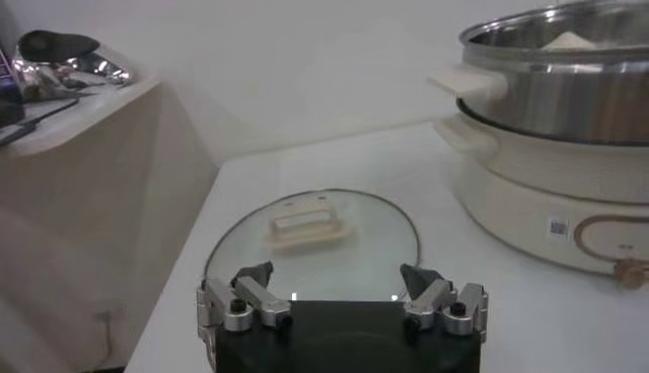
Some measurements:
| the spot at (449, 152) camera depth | 60 centimeters. |
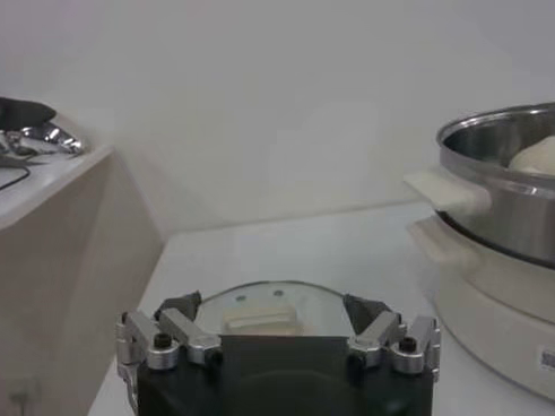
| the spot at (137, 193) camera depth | 74 centimeters. |
